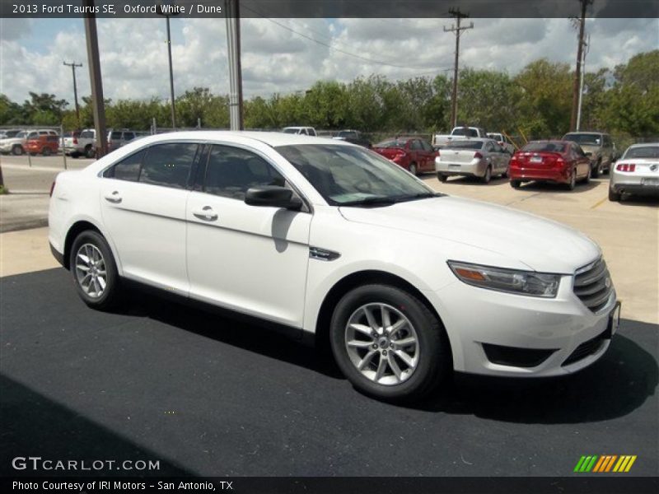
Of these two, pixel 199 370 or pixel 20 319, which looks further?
pixel 20 319

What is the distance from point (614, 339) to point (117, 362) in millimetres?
3942

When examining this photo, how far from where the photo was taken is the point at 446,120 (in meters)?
58.9

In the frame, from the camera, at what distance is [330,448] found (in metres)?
3.03

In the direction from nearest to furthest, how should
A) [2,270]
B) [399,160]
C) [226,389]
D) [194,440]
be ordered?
[194,440], [226,389], [2,270], [399,160]

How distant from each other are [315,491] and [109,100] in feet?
232

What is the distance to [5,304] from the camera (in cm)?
538

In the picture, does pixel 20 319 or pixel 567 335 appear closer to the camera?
pixel 567 335

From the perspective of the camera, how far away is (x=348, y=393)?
367cm

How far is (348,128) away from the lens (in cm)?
5381

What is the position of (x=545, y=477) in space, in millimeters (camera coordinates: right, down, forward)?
(1074, 1144, 2811)

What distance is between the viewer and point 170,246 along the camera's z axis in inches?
173

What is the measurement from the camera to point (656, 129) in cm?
4294

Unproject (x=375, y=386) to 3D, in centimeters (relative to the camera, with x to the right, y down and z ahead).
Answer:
(28, 87, 351)

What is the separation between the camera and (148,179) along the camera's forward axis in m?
4.69

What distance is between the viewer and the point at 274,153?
4086mm

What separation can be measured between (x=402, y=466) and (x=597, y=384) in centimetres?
176

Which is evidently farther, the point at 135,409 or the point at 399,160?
the point at 399,160

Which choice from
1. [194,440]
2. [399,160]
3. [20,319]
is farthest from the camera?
[399,160]

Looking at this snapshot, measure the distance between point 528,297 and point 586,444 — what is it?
0.87 meters

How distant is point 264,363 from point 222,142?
5.61 feet

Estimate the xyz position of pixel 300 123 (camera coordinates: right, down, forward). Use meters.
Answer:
(-2.78, -11.71, 53.78)

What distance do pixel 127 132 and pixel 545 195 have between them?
1048 inches
